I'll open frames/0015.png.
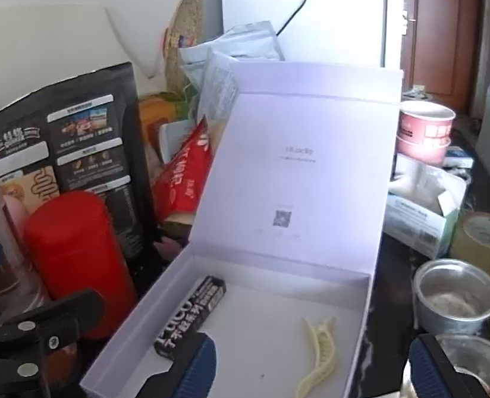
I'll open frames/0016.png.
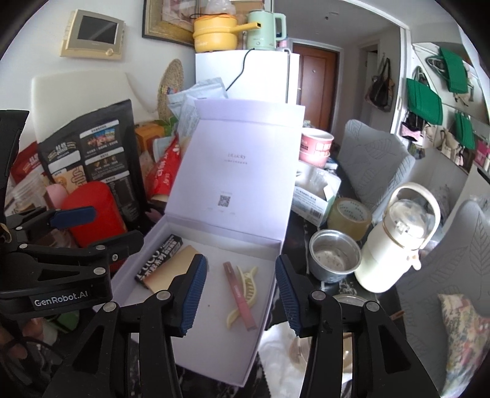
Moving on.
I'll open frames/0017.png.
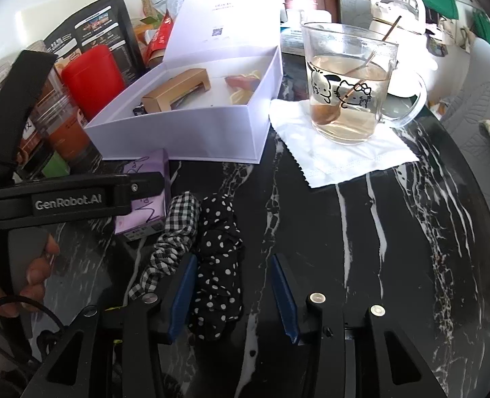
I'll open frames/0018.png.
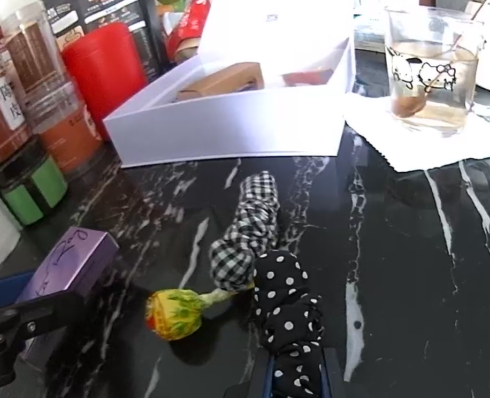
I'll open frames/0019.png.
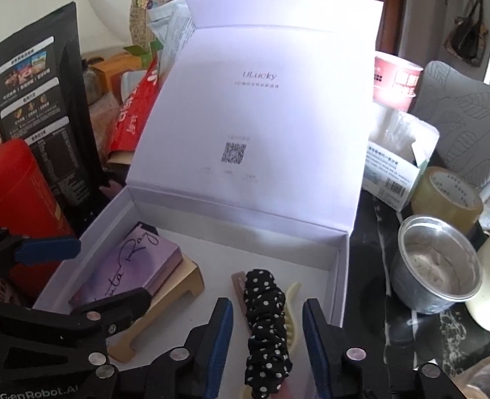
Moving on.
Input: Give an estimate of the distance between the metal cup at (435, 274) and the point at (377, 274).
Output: 7.0 cm.
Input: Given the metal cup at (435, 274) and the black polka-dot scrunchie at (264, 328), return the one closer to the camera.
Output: The black polka-dot scrunchie.
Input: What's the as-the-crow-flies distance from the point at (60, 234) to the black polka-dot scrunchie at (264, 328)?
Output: 22.5 cm.
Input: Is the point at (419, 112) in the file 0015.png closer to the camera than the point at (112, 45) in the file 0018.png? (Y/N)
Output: N.
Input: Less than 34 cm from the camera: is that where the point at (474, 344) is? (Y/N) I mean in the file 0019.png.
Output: Y.
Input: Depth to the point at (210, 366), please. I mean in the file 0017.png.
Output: 9.5 cm.
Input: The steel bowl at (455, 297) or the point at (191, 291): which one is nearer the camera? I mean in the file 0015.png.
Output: The steel bowl at (455, 297).
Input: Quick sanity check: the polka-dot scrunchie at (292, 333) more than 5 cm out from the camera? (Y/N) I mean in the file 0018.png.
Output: Y.
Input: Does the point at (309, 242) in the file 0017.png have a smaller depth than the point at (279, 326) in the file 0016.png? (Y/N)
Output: Y.
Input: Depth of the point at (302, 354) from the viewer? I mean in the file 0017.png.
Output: 9.3 cm.
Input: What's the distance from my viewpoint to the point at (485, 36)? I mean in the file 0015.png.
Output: 273.9 cm.
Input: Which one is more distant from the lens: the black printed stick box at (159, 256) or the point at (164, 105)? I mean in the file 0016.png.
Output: The point at (164, 105).
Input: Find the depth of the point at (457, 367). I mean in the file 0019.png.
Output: 13.1 cm.
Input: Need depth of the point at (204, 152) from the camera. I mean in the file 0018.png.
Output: 29.8 cm.
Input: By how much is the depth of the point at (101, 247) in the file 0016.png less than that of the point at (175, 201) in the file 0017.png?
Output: 5.1 cm.
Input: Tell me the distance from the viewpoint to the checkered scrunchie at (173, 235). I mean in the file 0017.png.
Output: 12.6 cm.
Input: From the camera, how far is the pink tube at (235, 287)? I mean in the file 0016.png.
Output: 25.6 cm.
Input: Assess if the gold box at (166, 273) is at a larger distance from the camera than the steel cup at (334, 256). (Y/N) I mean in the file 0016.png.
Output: N.
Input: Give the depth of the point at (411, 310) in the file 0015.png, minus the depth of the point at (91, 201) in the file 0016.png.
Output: 16.1 cm.
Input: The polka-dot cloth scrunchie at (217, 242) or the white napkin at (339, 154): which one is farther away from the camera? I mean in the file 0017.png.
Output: The white napkin.
